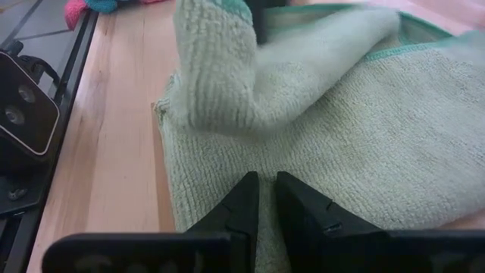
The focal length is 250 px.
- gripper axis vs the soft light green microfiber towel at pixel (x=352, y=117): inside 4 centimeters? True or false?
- false
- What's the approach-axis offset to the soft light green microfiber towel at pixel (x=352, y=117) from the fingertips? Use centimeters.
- Around 3.0 centimeters to go.
